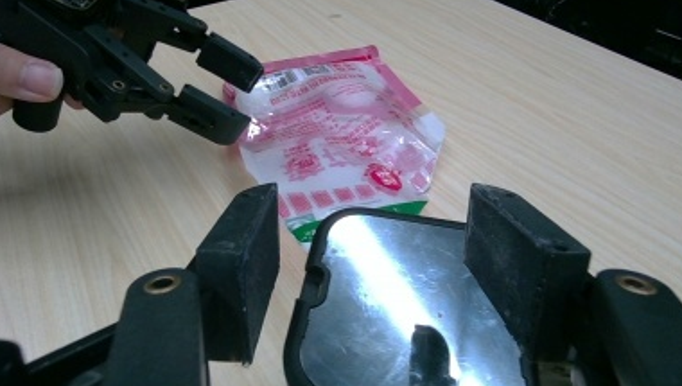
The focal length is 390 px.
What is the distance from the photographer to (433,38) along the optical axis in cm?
44.1

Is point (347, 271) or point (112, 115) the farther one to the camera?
point (112, 115)

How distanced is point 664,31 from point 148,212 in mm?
2129

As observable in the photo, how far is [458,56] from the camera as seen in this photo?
0.41m

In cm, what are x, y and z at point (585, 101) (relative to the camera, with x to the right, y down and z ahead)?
(23.2, -8.7, 36.7)

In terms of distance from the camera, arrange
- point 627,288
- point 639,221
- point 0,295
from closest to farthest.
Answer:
point 627,288
point 0,295
point 639,221

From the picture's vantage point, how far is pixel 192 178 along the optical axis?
277mm

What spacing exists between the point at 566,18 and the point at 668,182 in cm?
177.2

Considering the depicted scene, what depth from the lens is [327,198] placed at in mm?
223

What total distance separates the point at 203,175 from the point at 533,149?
259 millimetres

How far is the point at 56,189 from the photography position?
0.27 metres

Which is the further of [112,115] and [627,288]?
[112,115]

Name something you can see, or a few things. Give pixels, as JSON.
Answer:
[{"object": "black-rimmed glossy-lidded container", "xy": [399, 315]}]

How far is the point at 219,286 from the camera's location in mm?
68

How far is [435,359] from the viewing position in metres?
0.12

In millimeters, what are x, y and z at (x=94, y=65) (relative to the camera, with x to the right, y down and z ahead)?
(-130, -67, 203)

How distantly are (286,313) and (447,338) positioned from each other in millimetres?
111

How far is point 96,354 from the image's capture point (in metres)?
0.06
